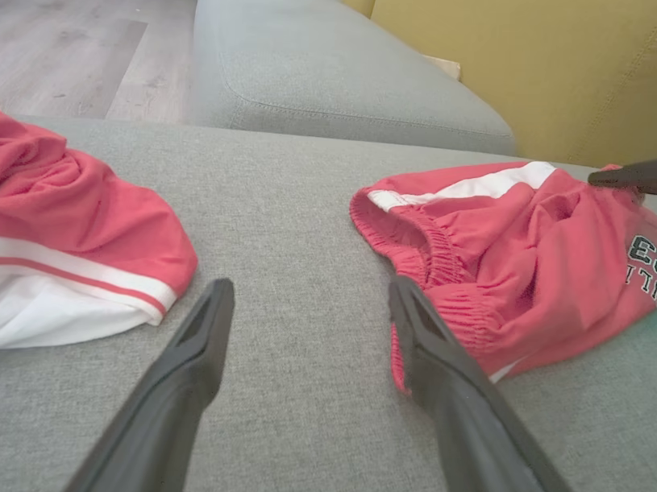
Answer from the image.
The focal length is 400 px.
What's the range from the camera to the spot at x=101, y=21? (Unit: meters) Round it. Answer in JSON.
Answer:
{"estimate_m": 1.83}
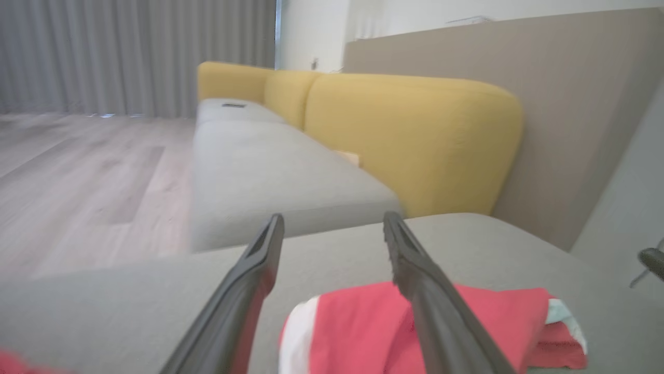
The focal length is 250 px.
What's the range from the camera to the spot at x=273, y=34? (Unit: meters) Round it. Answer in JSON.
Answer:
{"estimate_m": 3.22}
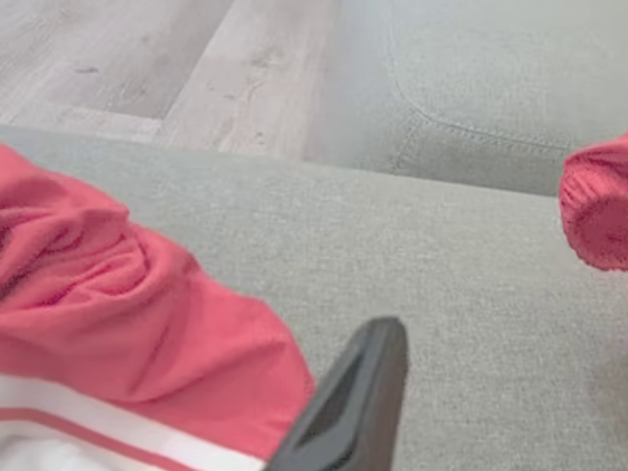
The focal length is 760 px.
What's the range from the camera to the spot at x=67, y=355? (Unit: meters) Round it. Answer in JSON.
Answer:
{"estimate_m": 0.23}
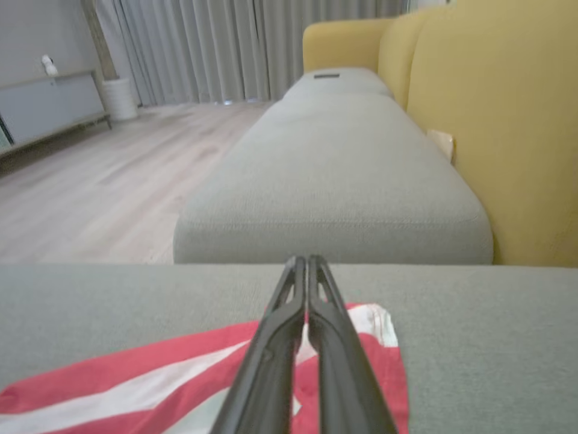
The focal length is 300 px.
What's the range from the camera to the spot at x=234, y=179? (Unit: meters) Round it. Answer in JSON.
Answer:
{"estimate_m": 0.58}
